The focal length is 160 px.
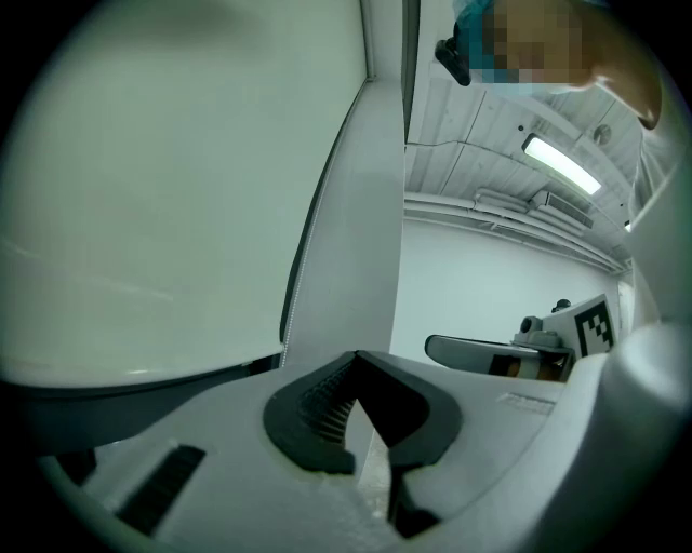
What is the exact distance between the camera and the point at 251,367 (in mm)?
287

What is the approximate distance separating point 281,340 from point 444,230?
214.7 cm

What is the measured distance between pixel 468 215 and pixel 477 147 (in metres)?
0.724

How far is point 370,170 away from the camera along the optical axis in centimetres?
40.9

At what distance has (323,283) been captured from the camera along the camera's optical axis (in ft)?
1.133

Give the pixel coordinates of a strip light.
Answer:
(559, 165)

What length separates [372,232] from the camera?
1.180ft

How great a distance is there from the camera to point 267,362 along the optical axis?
29.6cm

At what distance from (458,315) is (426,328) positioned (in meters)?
0.413

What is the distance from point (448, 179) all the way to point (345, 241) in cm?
191.3

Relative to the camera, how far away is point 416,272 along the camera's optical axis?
176.7cm

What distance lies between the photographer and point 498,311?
4.982 ft

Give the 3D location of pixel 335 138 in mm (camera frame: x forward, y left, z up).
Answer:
(435, 42, 445)

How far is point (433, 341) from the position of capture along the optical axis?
0.139 m

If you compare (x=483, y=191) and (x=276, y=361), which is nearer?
(x=276, y=361)

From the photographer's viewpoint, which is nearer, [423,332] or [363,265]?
[363,265]

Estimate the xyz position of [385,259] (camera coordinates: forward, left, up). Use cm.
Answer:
(34.0, -7.8, 3.4)

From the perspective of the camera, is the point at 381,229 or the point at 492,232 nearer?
the point at 381,229
